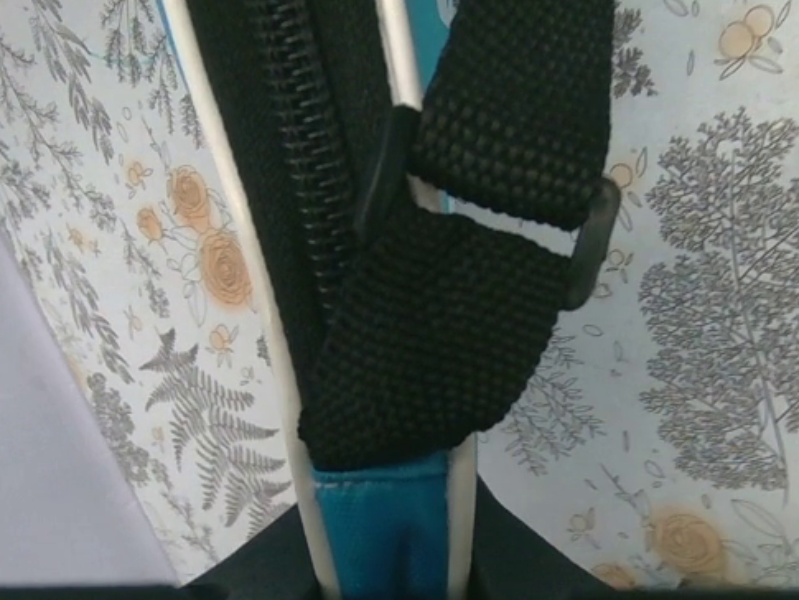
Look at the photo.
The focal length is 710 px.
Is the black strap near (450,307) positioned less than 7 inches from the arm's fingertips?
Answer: Yes
